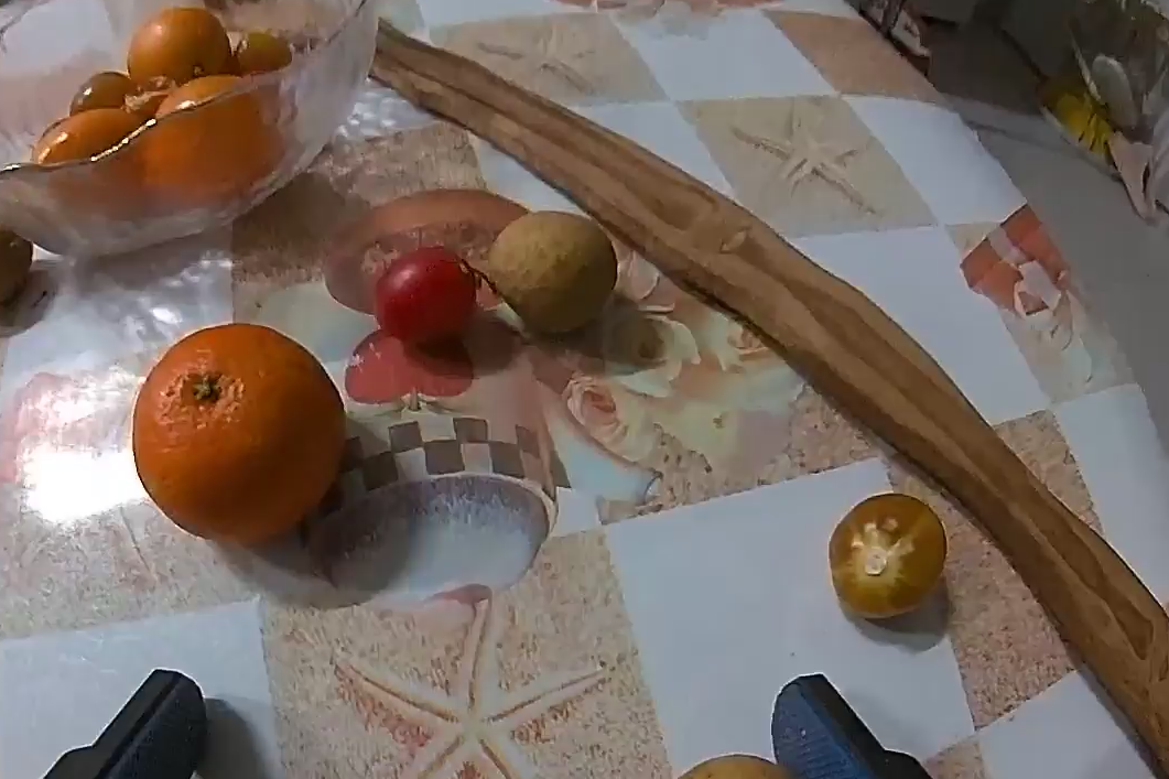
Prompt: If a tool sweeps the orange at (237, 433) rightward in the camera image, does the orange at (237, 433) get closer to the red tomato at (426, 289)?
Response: Yes

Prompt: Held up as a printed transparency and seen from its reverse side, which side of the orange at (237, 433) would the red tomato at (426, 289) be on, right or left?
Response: Left

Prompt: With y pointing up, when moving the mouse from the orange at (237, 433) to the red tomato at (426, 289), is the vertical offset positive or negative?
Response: Positive

